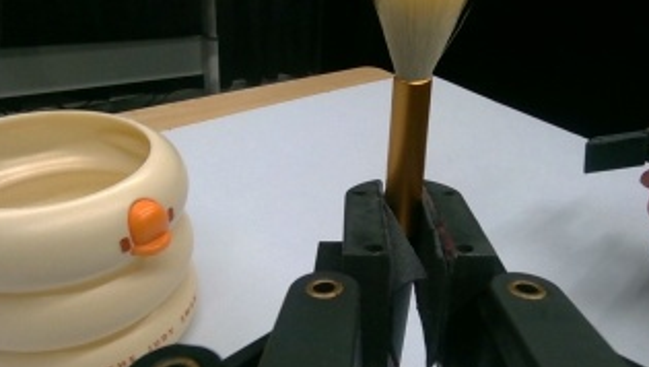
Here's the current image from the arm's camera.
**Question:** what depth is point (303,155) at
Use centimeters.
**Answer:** 41.1

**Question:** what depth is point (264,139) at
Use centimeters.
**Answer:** 42.9

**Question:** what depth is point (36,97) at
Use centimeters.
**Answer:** 166.7

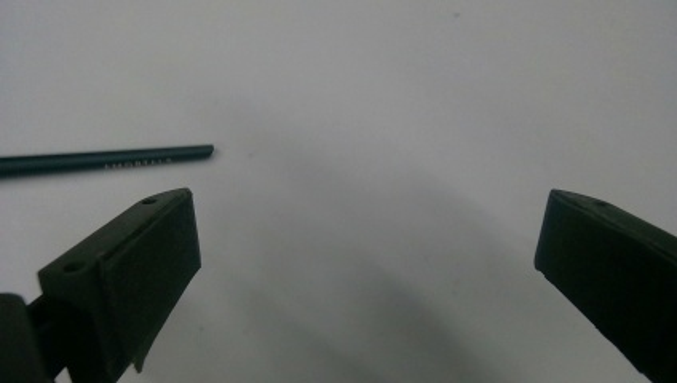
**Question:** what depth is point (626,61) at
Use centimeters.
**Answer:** 19.8

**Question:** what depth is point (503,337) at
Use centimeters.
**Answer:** 12.4

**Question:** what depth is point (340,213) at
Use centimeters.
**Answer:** 13.2

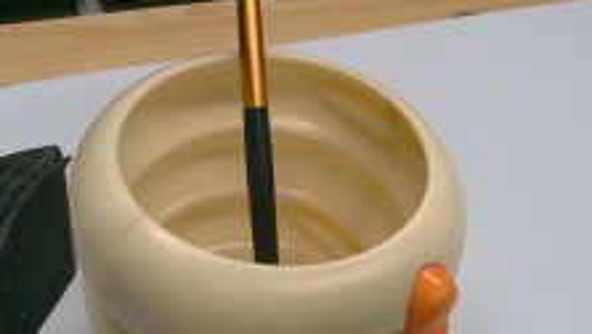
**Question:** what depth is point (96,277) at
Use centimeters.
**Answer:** 13.2

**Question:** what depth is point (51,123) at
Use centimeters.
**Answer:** 28.6

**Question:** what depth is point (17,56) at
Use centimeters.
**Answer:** 35.1

